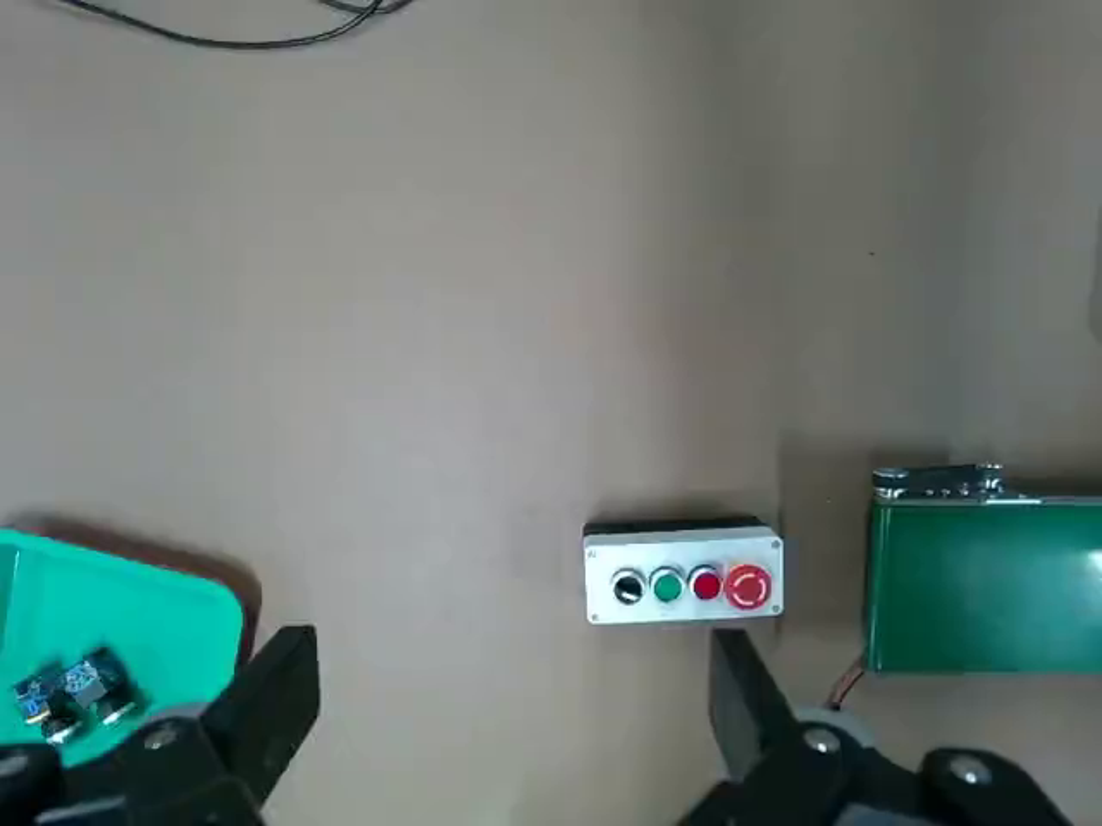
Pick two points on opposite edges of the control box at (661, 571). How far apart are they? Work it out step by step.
True size ≈ 16.7 cm
Edges: (585, 574), (781, 567)
Apparent size = √((781 - 585)² + (574 - 567)²) = 196 px
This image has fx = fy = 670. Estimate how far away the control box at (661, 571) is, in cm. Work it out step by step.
Depth = focal length · true size / apparent size = 670 · 16.7 / 196 = 57.1 cm
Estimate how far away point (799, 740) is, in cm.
9.6
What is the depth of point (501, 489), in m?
0.64
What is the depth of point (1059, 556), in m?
0.56
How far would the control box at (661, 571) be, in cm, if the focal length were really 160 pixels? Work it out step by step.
Depth = focal length · true size / apparent size = 160 · 16.7 / 196 = 13.6 cm
